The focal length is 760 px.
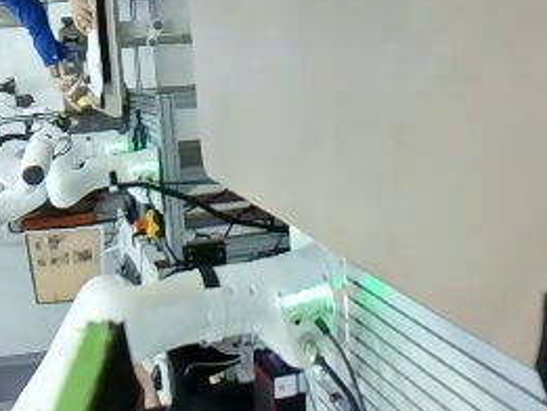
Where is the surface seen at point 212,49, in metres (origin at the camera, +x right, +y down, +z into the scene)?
(-0.097, -0.249, 1.204)

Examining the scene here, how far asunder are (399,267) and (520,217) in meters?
0.213

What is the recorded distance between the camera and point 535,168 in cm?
44.9

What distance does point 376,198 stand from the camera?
2.302 feet

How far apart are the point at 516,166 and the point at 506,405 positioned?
0.904 ft

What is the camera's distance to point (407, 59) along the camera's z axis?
59.6cm

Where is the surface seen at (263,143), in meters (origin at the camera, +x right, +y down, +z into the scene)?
(-0.014, -0.083, 1.028)

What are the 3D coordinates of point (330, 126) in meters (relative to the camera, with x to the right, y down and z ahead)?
(0.060, -0.082, 0.800)

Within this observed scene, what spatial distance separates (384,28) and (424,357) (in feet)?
1.181

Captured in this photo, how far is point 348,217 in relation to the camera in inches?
30.74

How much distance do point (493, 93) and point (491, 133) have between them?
27mm

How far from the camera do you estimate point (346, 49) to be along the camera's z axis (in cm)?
72.9

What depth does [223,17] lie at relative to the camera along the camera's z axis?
3.716 ft

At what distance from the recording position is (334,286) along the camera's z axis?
1.036m

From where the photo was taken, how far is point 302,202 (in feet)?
2.996

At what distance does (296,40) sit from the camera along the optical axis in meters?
0.859
